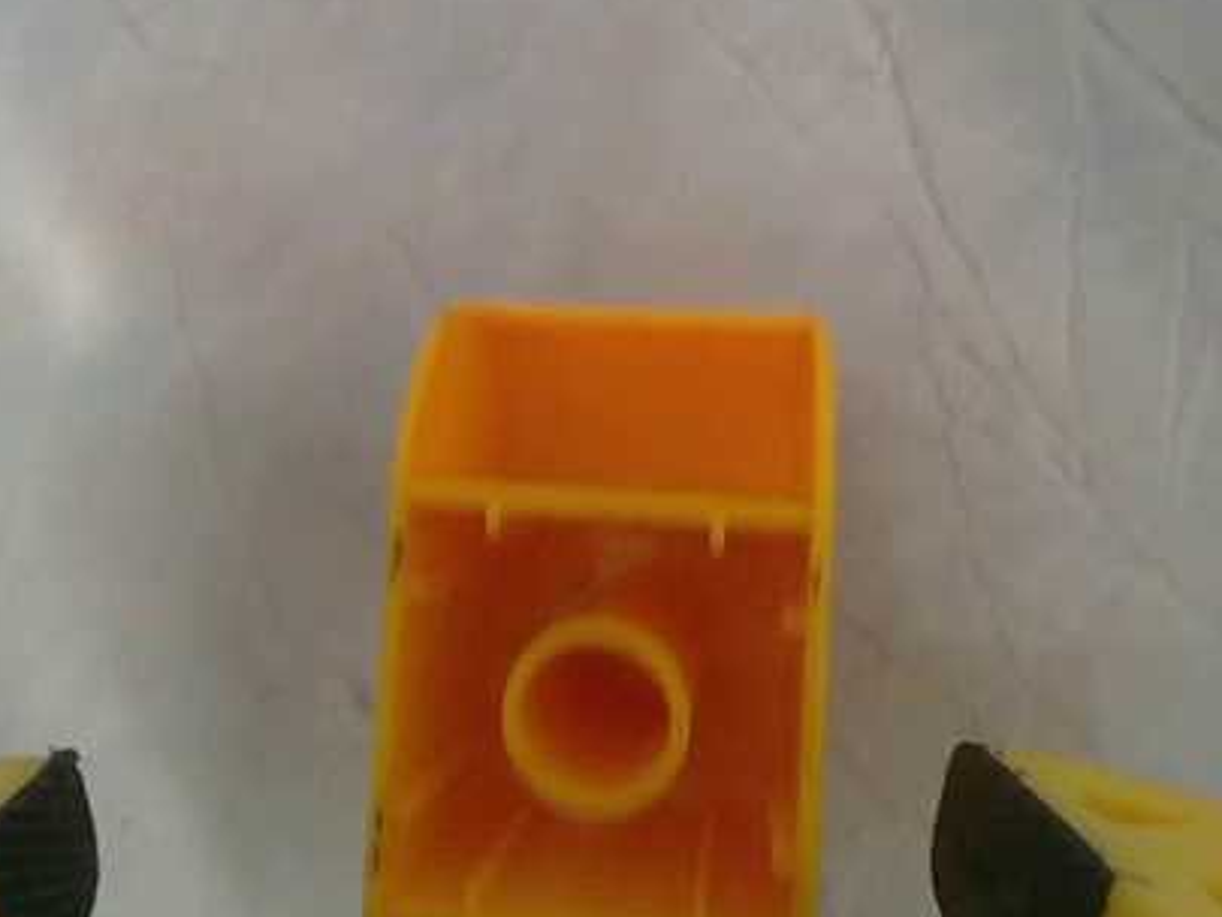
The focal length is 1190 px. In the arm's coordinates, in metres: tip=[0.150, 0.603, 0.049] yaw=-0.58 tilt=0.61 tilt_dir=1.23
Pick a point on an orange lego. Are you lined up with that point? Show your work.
Orange lego: pixel (607, 698)
Where the gripper would land, going straight down: (511, 816)
Gap right in the image ≈ 0.008 m
Gap up in the image ≈ 0.010 m
Image right, in the arm's axes = (cos(yaw), sin(yaw)) = (cos(-0.58), sin(-0.58)) = (0.836, -0.548)
Image up, in the arm's axes = (-sin(yaw), cos(yaw)) = (0.548, 0.836)
Move = gap right × image right + gap up × image up = 0.008 × (0.836, -0.548) + 0.010 × (0.548, 0.836) = (0.012, 0.004) m
New position = tip + move = (0.150, 0.603) + (0.012, 0.004) = (0.162, 0.607) m
Length of the move = √(0.012² + 0.004²) = 0.013 m
Lined up (within 0.02 m)? 0.013 < 0.02, so yes
